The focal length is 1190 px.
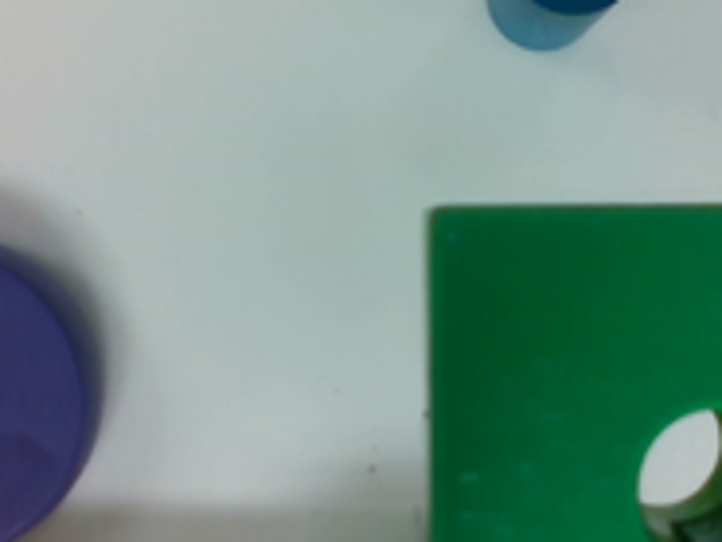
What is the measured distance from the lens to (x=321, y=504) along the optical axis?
0.304 m

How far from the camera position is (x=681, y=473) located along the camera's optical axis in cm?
4.6

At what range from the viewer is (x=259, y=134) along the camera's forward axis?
299mm

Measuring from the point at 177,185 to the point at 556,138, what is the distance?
95mm

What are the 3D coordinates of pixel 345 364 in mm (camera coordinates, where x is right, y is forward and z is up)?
(-4, 302, -24)

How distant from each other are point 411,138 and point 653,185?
62 millimetres

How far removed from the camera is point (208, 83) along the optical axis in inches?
11.74

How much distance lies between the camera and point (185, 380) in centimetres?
30.4

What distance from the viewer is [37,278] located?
293 mm

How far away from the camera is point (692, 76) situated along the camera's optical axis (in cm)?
29.4

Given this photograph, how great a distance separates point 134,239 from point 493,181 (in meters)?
0.091

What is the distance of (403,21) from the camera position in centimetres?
29.5

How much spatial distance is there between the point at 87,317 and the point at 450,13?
118 millimetres

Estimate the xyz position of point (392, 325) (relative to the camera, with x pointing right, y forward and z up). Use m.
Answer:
(0.008, 0.301, -0.014)

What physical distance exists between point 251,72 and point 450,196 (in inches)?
2.31

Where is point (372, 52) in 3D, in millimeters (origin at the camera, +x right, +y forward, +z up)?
(3, 296, 54)

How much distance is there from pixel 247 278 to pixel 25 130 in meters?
0.066

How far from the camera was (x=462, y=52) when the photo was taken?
0.295 m
